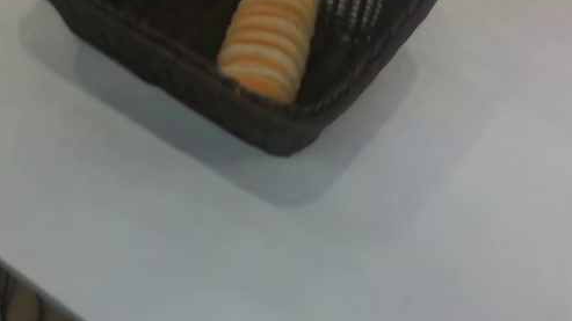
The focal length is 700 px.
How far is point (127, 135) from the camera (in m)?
0.54
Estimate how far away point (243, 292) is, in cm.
47.6
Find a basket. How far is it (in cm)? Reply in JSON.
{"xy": [154, 11], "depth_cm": 59.9}
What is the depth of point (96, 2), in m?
0.48
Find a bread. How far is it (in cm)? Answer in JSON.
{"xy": [266, 45], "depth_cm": 51.0}
